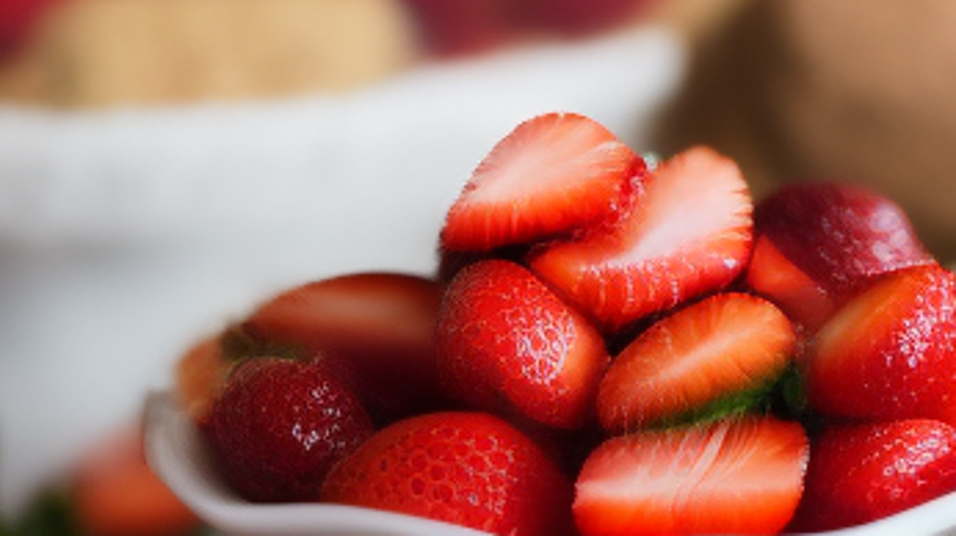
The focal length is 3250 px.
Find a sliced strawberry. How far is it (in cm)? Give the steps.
Position in the image: (460, 476)
Edges: (343, 460), (570, 493)
Size in pixels = √((570 - 343)² + (493 - 460)²) = 229 px
Real size ≈ 2.9 cm
Depth = focal length × real size / size in pixels = 3250 × 2.9 / 229 = 41.2 cm
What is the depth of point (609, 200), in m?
0.423
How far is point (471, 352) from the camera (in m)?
0.411
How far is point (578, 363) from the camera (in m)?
0.417
